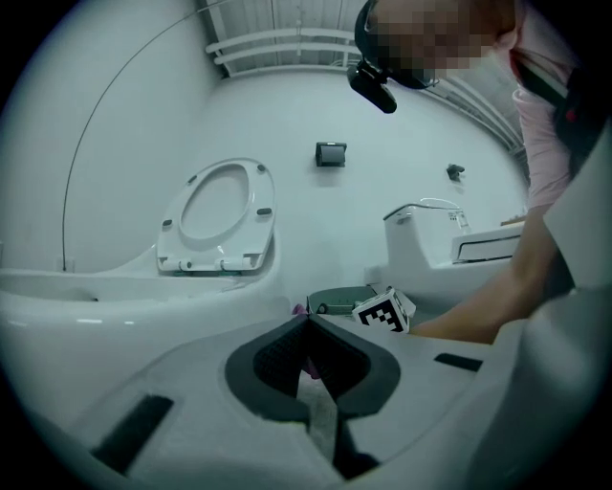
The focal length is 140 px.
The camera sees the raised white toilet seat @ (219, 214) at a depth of 394 millimetres.
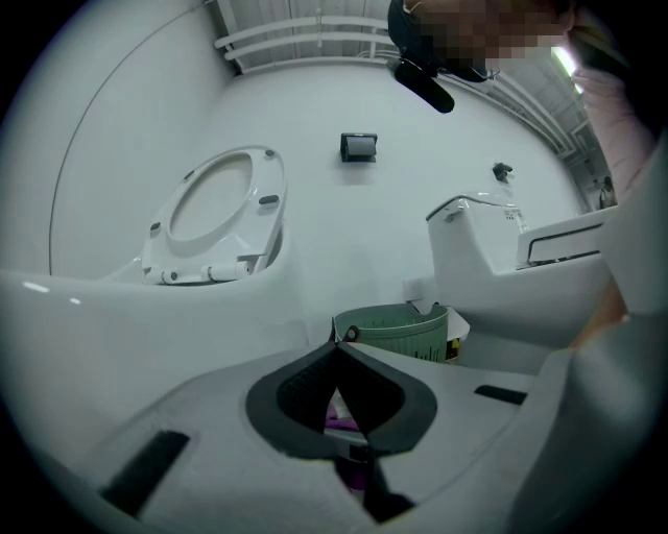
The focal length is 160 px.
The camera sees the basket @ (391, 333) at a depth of 297 millimetres.
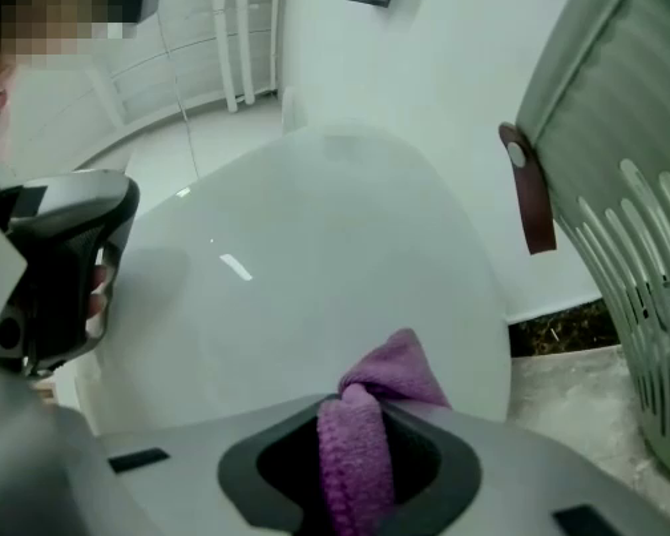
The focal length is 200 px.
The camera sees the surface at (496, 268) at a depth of 393 millimetres.
